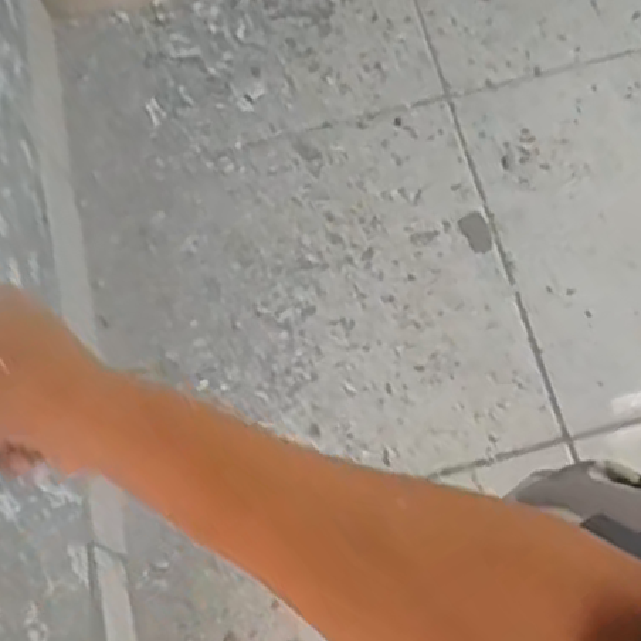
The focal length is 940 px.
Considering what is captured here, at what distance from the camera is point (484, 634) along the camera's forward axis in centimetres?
33.7

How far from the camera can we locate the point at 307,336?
2.987 feet

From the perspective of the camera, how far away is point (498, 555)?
13.73 inches

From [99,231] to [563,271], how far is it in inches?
18.45

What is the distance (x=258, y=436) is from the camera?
392mm

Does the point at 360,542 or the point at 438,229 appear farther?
the point at 438,229

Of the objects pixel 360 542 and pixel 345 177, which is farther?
pixel 345 177

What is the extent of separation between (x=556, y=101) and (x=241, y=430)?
0.718 m

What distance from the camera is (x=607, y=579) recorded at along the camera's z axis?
335 mm

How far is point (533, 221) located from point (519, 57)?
0.210 meters

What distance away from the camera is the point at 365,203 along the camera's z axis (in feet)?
3.170

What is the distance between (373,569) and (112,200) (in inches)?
28.23

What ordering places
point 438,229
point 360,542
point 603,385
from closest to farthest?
1. point 360,542
2. point 603,385
3. point 438,229

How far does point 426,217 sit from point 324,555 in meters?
0.624

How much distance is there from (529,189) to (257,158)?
0.287m

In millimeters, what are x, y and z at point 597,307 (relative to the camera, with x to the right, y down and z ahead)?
(269, -13, 879)

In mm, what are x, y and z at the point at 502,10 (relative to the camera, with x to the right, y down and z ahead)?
(207, -349, 1047)

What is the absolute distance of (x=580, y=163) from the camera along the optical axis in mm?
950

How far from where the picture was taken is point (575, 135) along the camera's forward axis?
96.3cm

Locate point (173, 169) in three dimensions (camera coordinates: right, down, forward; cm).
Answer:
(-15.0, -15.7, 101.1)

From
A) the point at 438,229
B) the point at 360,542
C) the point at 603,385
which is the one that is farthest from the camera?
the point at 438,229

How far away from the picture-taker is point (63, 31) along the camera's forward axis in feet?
3.614
